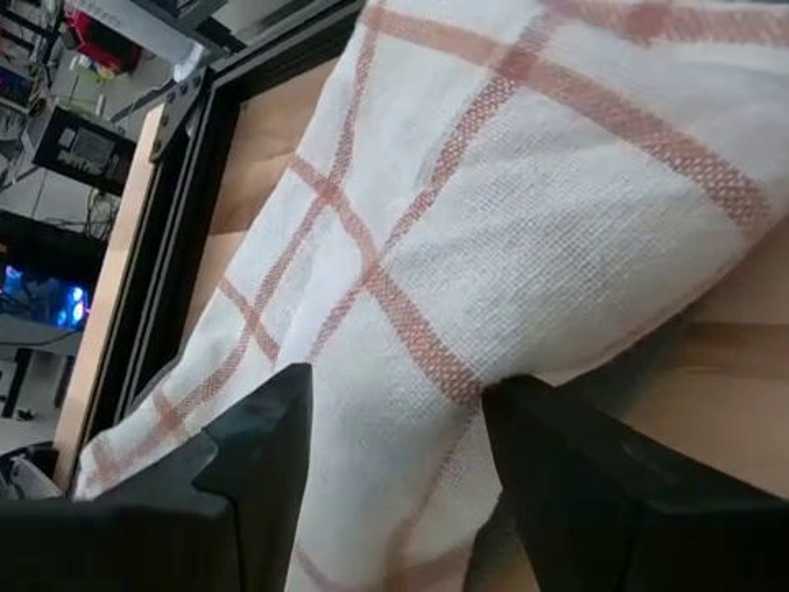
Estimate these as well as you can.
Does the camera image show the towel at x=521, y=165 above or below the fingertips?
above
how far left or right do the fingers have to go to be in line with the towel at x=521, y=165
right 2.5 cm
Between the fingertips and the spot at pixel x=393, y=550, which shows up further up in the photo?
the fingertips
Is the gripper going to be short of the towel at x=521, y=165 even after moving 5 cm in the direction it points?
no
